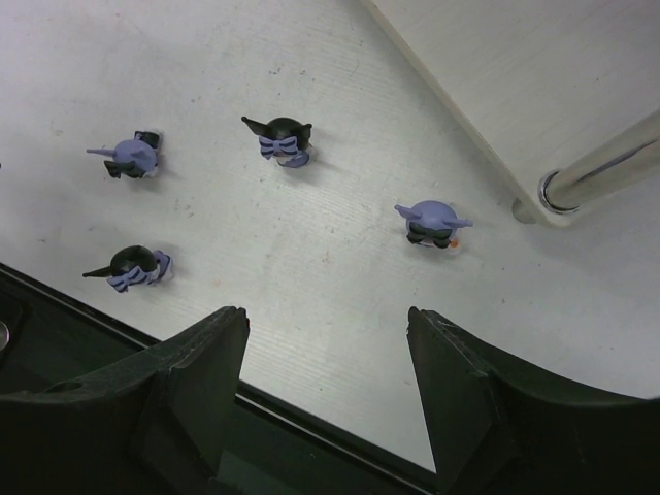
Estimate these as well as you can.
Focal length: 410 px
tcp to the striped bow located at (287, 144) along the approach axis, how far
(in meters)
0.171 m.
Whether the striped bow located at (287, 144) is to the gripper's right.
No.
